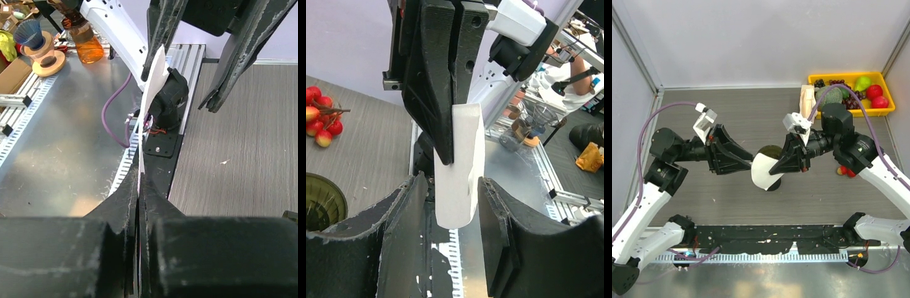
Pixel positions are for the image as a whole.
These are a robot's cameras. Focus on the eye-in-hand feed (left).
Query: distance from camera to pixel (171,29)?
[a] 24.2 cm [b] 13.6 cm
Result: [b]
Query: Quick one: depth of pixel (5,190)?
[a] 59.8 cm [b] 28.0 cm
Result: [a]
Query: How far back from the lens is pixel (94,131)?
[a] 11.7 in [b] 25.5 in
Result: [b]
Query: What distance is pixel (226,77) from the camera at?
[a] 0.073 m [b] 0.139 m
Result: [b]
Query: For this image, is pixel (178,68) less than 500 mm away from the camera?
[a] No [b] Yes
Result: [a]
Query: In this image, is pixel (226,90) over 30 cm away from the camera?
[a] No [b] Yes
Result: [a]
